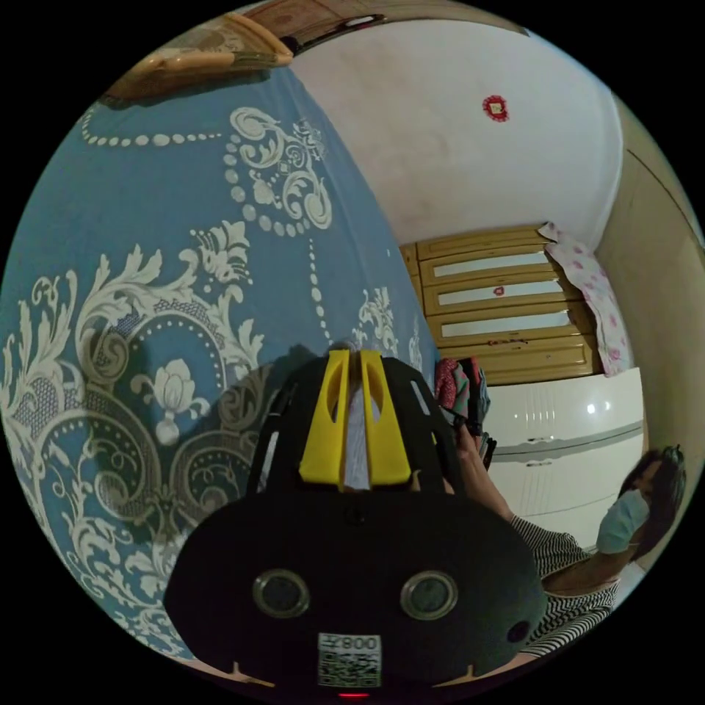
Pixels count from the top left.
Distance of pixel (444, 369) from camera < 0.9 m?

no

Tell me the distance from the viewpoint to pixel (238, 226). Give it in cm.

approx. 18.4 cm

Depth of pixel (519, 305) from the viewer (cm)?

approx. 184.6 cm

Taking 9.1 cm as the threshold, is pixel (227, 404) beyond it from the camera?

yes

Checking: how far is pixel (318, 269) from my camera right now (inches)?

approx. 12.5 in

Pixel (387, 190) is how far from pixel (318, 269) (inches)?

approx. 97.4 in

